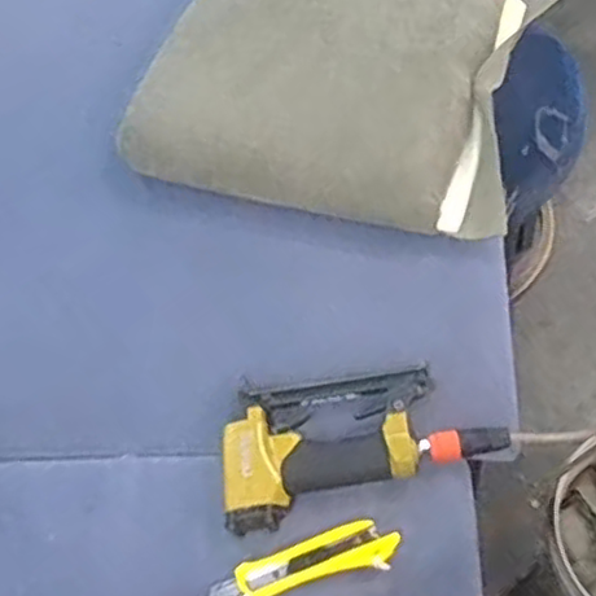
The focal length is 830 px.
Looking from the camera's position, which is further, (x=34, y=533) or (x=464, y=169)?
(x=464, y=169)

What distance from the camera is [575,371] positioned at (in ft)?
5.555

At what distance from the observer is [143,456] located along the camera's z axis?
822mm

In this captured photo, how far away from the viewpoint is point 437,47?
965 millimetres

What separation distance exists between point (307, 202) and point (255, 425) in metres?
0.254

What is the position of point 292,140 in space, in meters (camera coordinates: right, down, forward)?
(-0.005, -0.173, 0.904)

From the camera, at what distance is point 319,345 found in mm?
826

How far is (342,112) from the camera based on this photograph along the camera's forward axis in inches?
35.54

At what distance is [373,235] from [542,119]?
49.1 centimetres

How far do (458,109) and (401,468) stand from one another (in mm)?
421

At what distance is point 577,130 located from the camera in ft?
4.135

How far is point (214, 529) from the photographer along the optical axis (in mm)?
767

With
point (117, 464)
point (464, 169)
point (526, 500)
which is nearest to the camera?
point (117, 464)

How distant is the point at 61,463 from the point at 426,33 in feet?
2.053

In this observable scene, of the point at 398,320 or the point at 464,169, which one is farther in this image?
the point at 464,169

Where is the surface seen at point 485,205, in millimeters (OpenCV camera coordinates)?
(206, -102, 889)

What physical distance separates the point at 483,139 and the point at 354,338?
11.71 inches

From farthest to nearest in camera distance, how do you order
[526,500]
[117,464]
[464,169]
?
[526,500]
[464,169]
[117,464]

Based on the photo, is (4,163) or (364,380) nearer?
(364,380)

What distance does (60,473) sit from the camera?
2.721 ft

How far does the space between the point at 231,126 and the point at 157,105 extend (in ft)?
0.302

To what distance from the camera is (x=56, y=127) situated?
41.76 inches

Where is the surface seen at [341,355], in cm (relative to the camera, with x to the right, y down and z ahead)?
(4.4, 5.6, 81.6)
